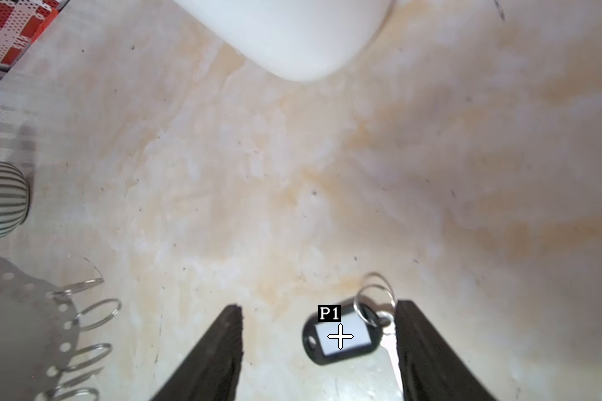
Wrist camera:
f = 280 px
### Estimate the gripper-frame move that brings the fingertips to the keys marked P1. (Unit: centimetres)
1.3 cm right, then 5.3 cm down, then 3.2 cm forward

